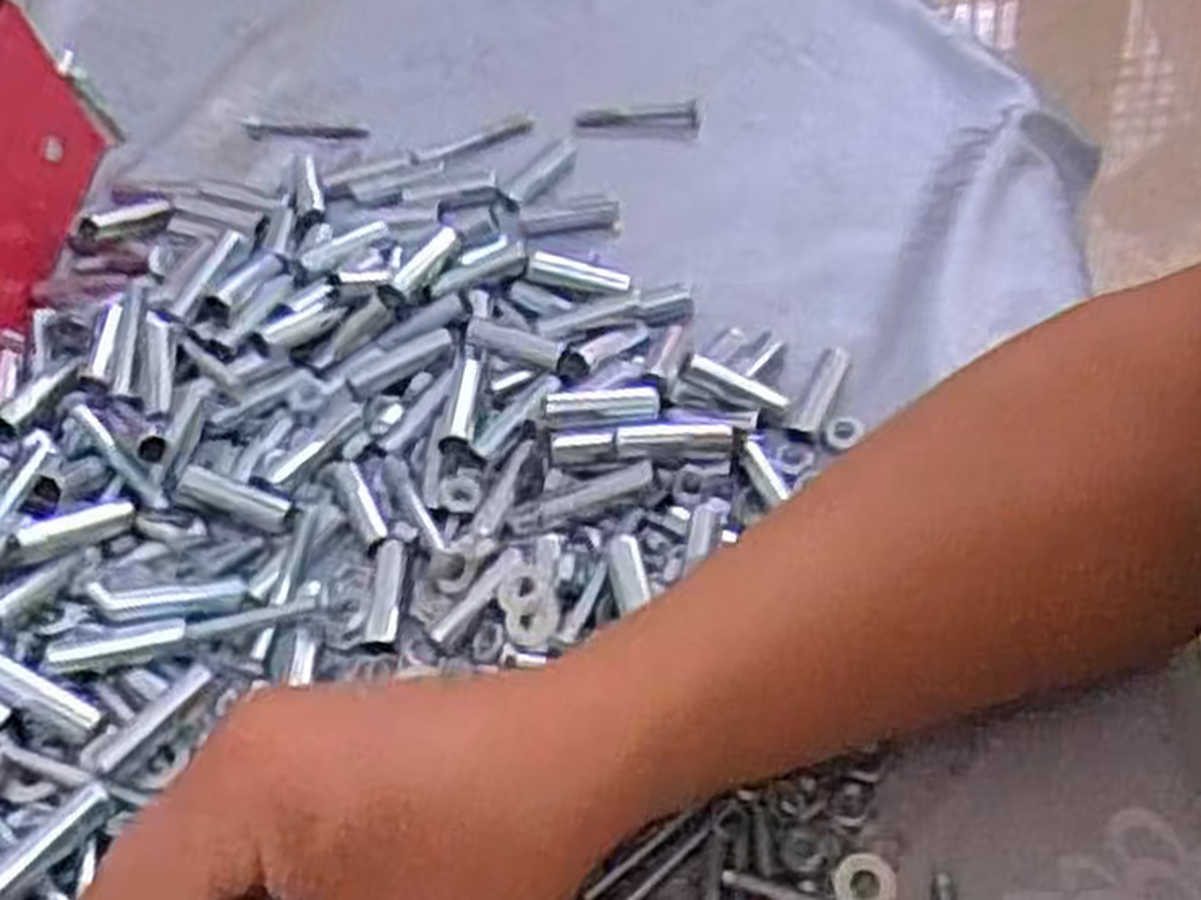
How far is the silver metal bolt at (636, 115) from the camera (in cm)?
56.5
